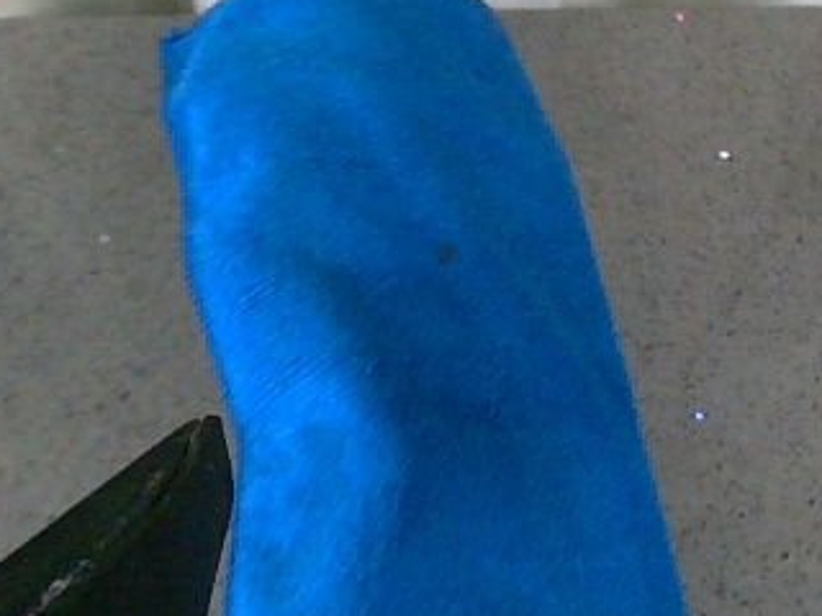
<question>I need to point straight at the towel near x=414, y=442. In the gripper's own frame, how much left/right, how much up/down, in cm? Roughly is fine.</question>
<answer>4 cm to the left, 10 cm down</answer>
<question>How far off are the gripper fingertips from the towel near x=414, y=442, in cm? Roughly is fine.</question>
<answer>16 cm</answer>
